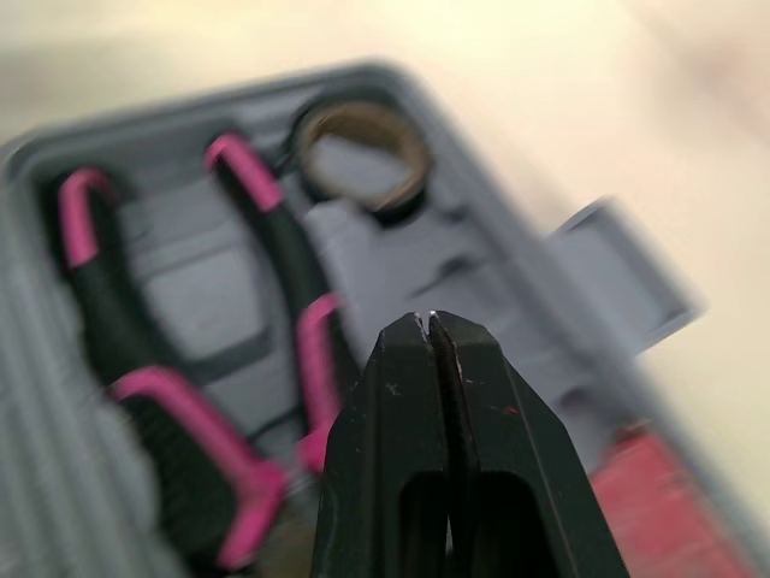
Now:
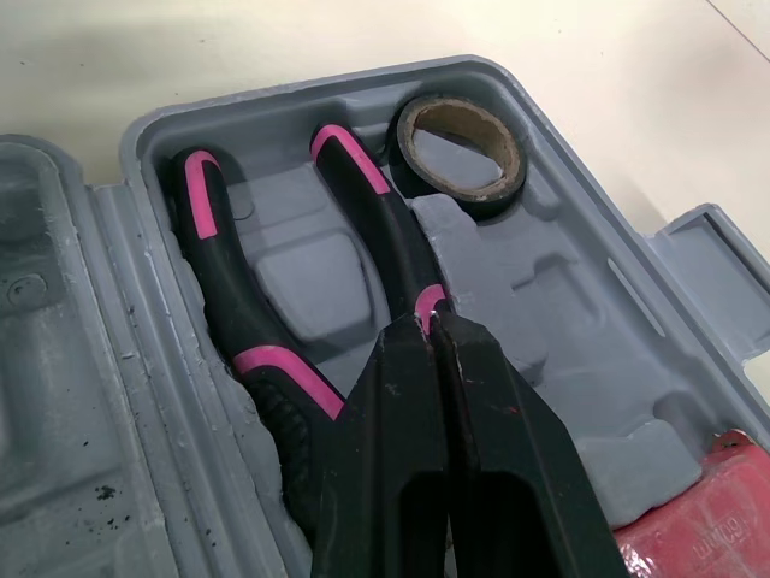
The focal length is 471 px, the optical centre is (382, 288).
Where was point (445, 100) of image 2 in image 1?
[346, 107]
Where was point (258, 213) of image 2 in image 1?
[155, 231]
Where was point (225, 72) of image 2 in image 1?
[123, 88]
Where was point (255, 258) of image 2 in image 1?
[146, 278]
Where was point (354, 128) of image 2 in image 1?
[251, 139]
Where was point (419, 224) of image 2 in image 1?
[316, 234]
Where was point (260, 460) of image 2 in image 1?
[136, 489]
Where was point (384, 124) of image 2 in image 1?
[283, 133]
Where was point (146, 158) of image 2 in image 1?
[20, 180]
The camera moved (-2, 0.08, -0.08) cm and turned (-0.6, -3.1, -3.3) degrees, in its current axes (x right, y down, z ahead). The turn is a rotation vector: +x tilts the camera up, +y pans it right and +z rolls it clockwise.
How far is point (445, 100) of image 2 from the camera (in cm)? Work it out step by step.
Match in image 1: (346, 107)
Lens distortion: small
Corrected for the turn = (346, 107) rotated by (0.6, 3.1, 3.3) degrees = (382, 101)
Shift in x = 382 − 445 = -63 px
Pixels from centre = 382 − 382 = 0 px
Depth = (focal length × move right − pixels from centre × move ahead) ÷ shift = (471 × (-2) − 0 × (-0.08)) ÷ (-63) = (-942 − 0) ÷ (-63) = -942 ÷ (-63) = 15.0 cm
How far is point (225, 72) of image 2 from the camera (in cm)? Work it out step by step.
Match in image 1: (123, 88)
Lens distortion: small
Corrected for the turn = (123, 88) rotated by (0.6, 3.1, 3.3) degrees = (166, 74)
Shift in x = 166 − 225 = -59 px
Pixels from centre = 166 − 382 = -216 px
Depth = (focal length × move right − pixels from centre × move ahead) ÷ shift = (471 × (-2) − (-216) × (-0.08)) ÷ (-59) = (-942 − 17.28) ÷ (-59) = -959.28 ÷ (-59) = 16.3 cm
